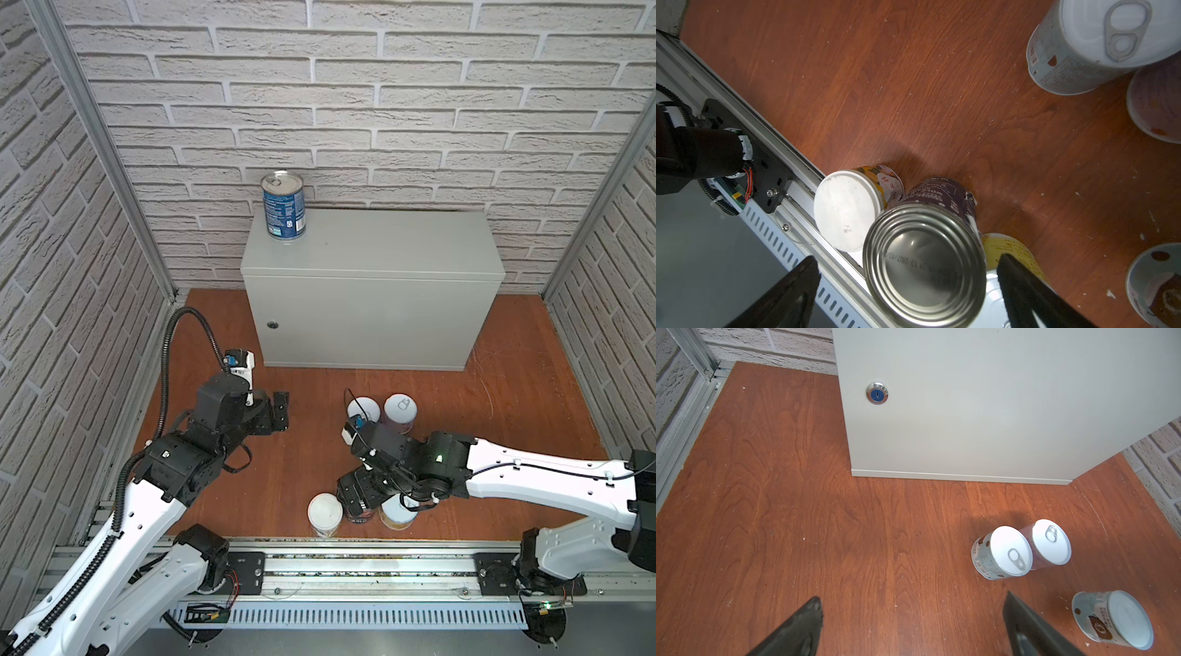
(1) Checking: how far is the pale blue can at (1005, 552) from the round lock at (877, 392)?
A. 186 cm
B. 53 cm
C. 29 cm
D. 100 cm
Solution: C
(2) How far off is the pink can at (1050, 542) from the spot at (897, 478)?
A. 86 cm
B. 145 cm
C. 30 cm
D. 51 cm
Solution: C
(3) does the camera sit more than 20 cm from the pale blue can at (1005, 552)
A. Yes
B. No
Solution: A
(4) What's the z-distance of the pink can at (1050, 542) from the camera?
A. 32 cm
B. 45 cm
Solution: A
